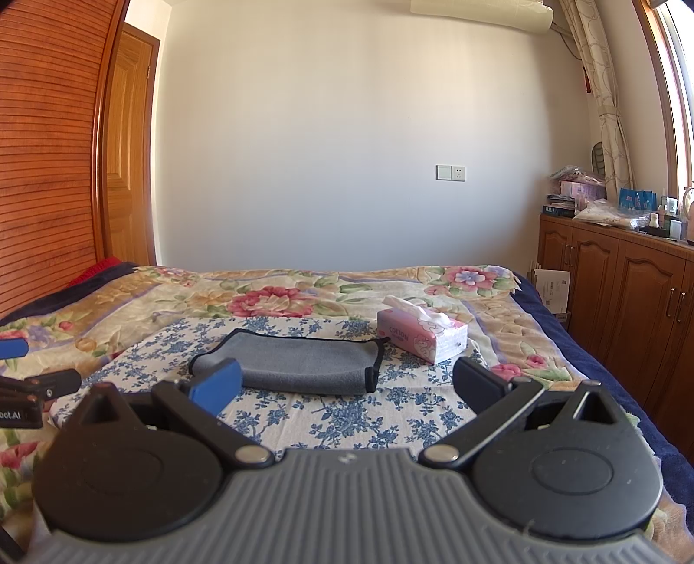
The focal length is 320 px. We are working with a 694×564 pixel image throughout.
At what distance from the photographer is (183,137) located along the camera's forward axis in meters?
1.73

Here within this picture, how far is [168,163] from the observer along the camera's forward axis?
5.862 ft

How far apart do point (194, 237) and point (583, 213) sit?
87.50 inches

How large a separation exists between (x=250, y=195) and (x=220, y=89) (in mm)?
752

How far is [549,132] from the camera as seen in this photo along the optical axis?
4.941ft

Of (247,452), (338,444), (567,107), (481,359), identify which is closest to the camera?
(247,452)

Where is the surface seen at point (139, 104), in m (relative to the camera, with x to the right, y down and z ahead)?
(-1.374, -1.176, 1.526)

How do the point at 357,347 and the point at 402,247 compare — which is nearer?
the point at 357,347

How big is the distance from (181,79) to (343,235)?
1.57m

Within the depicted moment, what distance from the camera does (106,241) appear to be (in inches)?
37.19

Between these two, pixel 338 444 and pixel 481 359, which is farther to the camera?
pixel 481 359

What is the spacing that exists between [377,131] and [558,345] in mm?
1471

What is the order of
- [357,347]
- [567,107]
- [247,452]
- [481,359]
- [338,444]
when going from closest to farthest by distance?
[247,452] < [338,444] < [481,359] < [357,347] < [567,107]

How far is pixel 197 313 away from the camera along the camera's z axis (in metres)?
0.77

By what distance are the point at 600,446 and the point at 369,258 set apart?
5.911ft

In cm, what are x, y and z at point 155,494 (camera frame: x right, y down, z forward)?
(-3.4, 3.7, 3.9)

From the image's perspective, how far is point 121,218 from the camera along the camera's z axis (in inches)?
61.16

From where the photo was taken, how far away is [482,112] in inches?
60.67

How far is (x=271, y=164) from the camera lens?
1745 millimetres

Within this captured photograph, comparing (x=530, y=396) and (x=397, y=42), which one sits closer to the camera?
(x=530, y=396)

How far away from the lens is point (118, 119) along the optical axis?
138.2 centimetres

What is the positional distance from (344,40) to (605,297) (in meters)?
1.92

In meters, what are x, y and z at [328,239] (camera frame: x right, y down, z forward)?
(-0.113, -0.258, 1.831)
